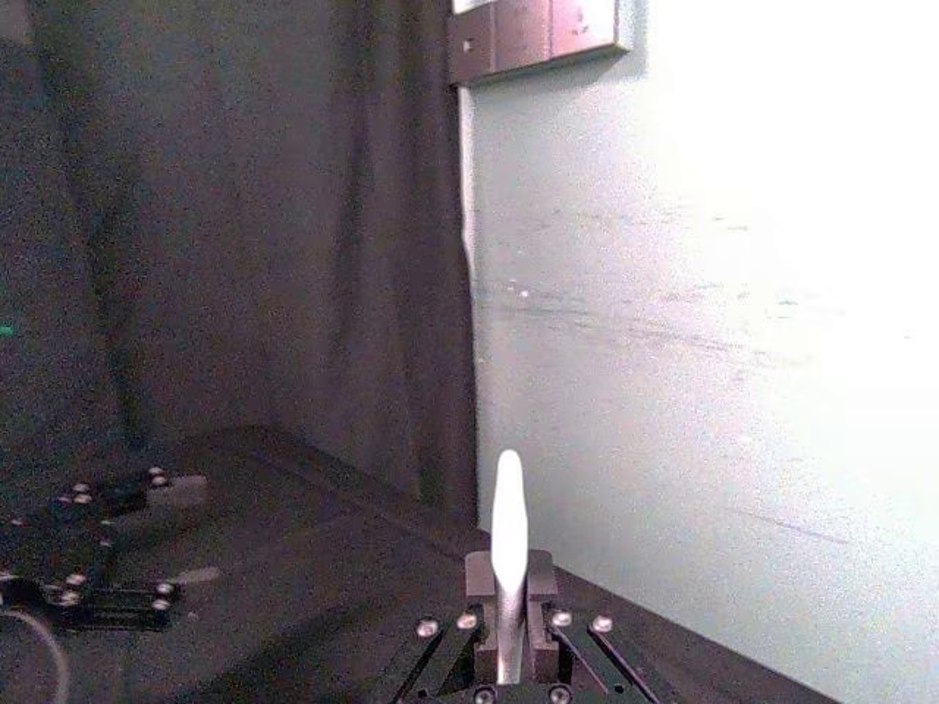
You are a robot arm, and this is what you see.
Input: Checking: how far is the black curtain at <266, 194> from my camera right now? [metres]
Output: 0.774 meters
